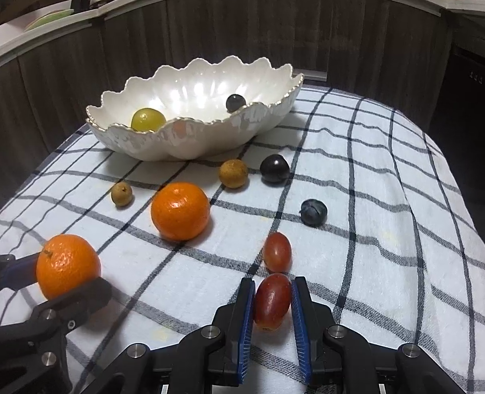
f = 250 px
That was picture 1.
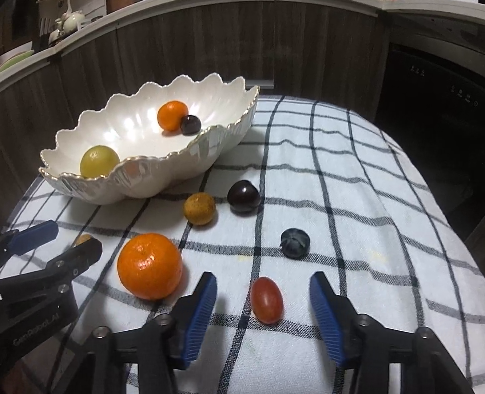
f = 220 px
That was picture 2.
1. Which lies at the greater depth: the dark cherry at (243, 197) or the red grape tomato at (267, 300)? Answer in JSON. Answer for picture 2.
{"value": "dark cherry"}
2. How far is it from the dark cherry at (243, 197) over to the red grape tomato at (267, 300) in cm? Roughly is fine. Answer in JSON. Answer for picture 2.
{"value_cm": 9}
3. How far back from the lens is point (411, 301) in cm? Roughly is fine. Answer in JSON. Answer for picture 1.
{"value_cm": 12}
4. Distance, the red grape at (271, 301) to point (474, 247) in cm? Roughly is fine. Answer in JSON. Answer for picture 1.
{"value_cm": 19}
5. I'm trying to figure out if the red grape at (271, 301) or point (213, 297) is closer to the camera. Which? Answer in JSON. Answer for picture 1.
{"value": "red grape at (271, 301)"}
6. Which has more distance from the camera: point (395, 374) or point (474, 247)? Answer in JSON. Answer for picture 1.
{"value": "point (474, 247)"}
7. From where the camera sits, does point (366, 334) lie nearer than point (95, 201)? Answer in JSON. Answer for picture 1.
{"value": true}
